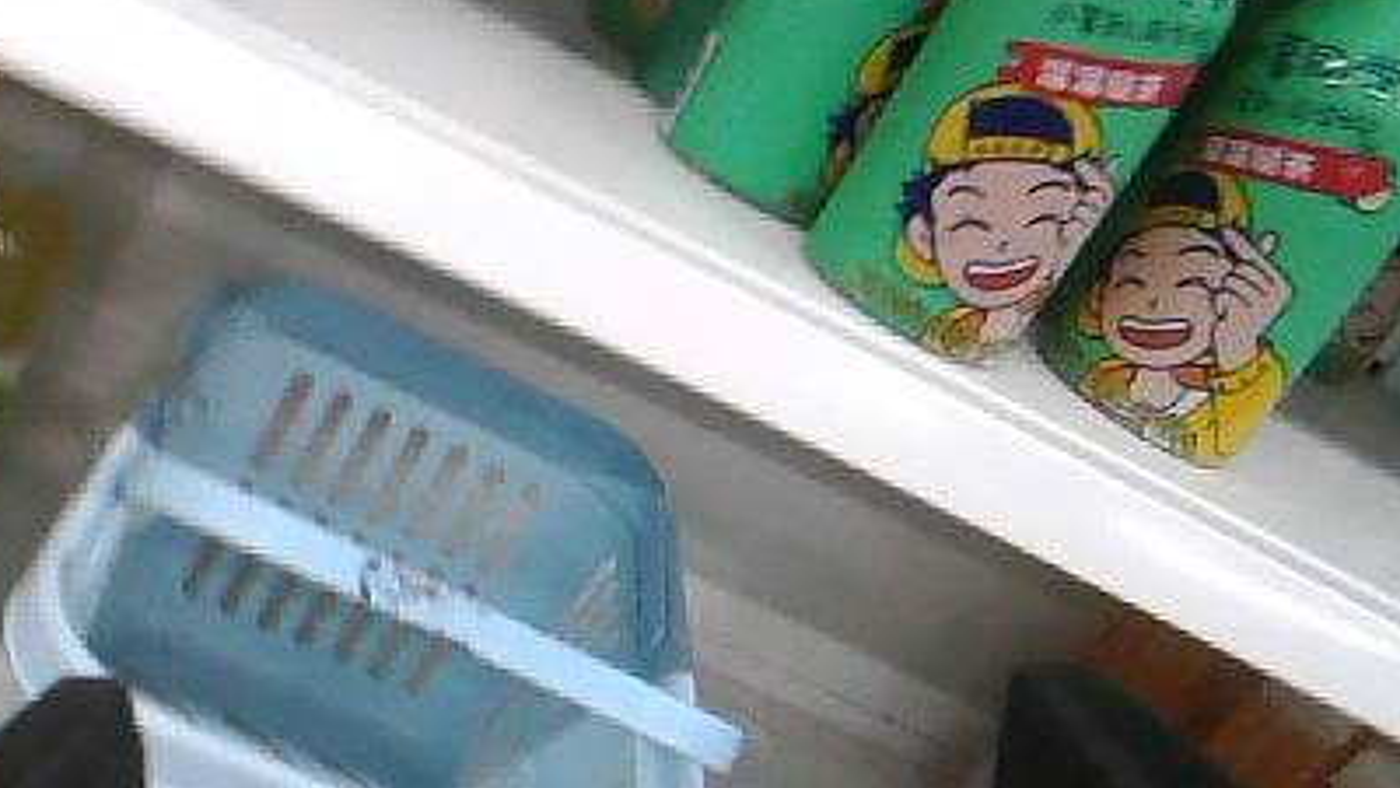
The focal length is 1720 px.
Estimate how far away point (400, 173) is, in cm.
41.9
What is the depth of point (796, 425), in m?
0.447
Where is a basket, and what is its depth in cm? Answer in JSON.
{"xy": [376, 576], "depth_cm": 41.4}
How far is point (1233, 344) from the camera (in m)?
0.489
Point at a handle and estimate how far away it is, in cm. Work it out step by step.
Pixel: (166, 481)
Edge pixels: (130, 469), (741, 749)
Size in pixels = √((741 - 130)² + (749 - 469)²) = 672 px
Actual size ≈ 17.1 cm
Depth = focal length × actual size / size in pixels = 1720 × 17.1 / 672 = 43.8 cm
